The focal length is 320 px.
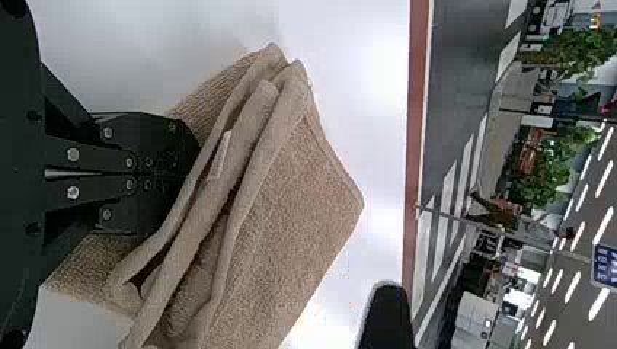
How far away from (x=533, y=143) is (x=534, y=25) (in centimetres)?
528.0

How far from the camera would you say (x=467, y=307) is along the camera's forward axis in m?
7.604

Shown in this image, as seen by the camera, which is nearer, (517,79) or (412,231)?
(412,231)

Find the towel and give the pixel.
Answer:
(284, 218)

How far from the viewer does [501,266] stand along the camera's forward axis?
9.169m

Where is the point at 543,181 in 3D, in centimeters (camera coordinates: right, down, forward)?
(692.8, 23.3, 920.9)

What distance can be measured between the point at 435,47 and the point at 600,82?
11018 mm

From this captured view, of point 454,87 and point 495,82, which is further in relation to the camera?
point 495,82

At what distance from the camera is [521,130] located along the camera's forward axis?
37.370 ft

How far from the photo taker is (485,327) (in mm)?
7332

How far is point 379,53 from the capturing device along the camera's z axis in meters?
0.374

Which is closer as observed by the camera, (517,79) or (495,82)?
(495,82)

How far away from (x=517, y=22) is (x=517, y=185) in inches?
198.17

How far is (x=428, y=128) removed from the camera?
3316 mm

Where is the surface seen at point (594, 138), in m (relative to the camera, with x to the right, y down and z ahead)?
(9.732, -1.170, 10.626)

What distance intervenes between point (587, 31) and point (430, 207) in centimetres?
671.0

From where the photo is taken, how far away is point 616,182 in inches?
309.61

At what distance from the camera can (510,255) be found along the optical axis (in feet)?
30.983
